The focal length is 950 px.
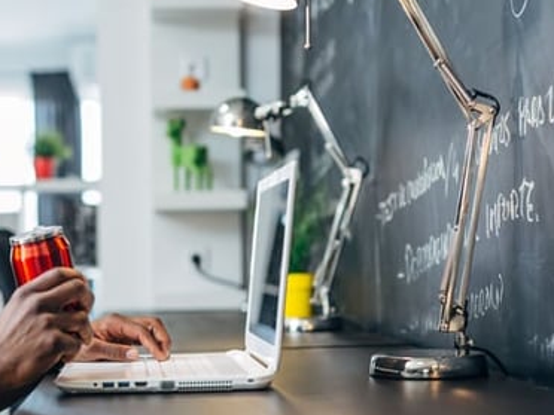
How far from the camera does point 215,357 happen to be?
1.53m

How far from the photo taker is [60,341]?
43.0 inches

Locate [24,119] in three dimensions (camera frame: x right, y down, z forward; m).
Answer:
(-2.27, -0.79, 8.42)

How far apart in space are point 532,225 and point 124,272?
2.46m

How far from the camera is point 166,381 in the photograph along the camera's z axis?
1.20 m

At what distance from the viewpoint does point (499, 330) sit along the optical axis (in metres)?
1.39

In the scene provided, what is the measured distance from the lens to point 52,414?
1.03 metres

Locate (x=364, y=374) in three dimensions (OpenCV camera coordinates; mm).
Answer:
(121, 234, 1357)

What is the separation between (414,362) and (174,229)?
2350 mm

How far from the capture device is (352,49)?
2414mm

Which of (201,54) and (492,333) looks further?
(201,54)

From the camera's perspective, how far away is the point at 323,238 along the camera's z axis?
282 cm

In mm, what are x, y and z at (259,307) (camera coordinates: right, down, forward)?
(-28, 158, 1511)

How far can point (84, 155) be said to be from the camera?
28.0 ft

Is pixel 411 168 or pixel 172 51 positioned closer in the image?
pixel 411 168

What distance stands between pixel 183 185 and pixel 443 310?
227 centimetres

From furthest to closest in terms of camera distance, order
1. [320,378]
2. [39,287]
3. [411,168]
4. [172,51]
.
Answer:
1. [172,51]
2. [411,168]
3. [320,378]
4. [39,287]

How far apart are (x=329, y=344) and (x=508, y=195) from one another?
57 centimetres

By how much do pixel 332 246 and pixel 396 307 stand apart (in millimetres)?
314

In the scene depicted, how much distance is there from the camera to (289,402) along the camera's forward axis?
3.67 ft

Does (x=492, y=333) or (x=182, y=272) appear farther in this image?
(x=182, y=272)

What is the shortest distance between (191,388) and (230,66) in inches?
97.4

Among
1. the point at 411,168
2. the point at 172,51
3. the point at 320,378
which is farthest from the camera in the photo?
the point at 172,51
